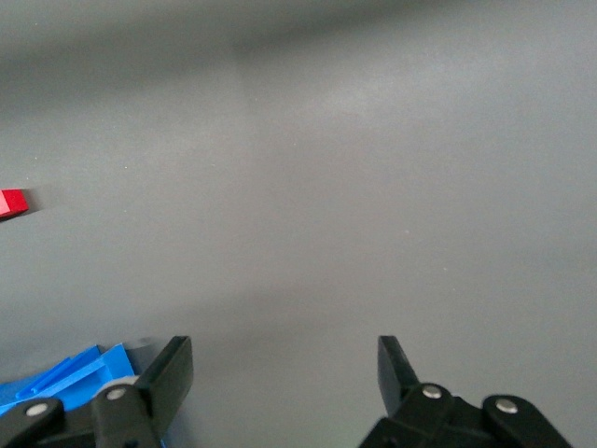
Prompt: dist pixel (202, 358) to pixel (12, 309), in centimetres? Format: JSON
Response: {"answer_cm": 33.9}

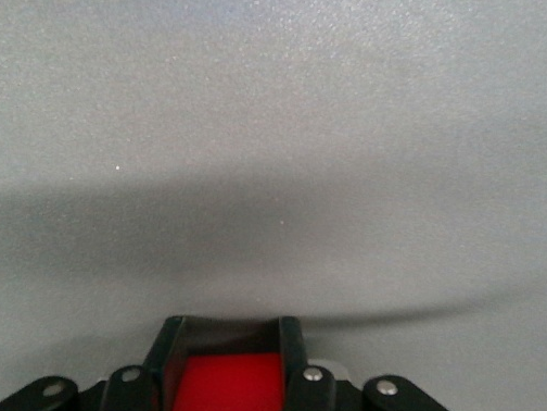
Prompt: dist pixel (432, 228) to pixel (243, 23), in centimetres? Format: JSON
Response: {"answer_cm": 9.5}

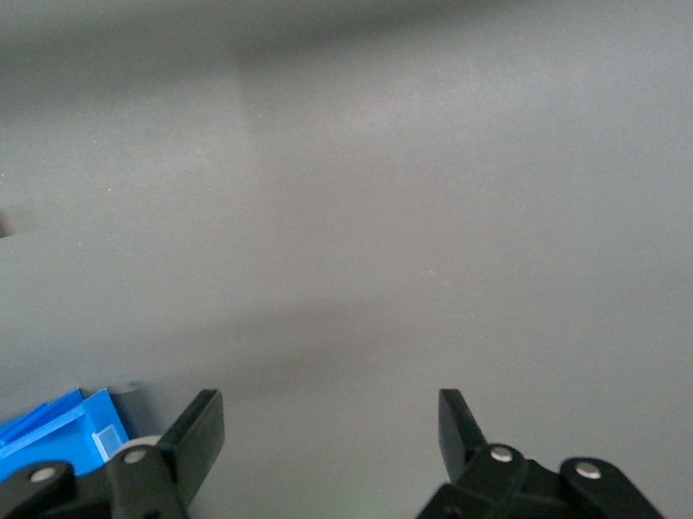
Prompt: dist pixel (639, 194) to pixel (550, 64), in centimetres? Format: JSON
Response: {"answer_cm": 21.0}

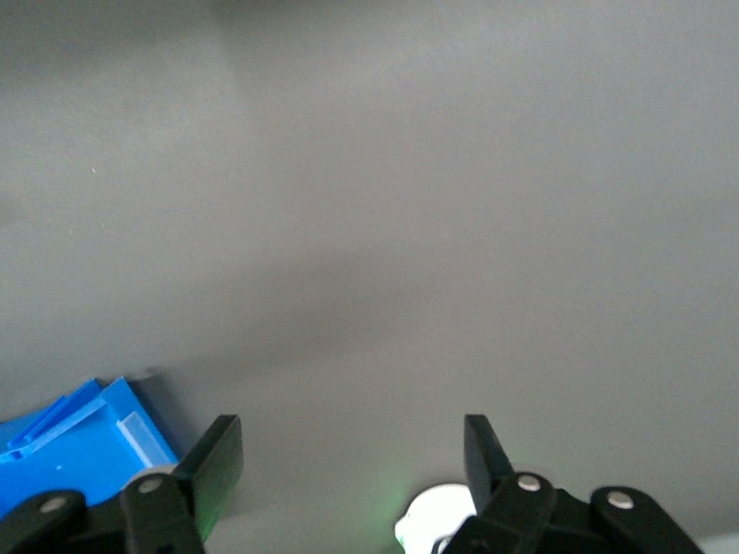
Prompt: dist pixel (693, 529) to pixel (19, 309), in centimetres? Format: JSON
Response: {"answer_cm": 116.3}

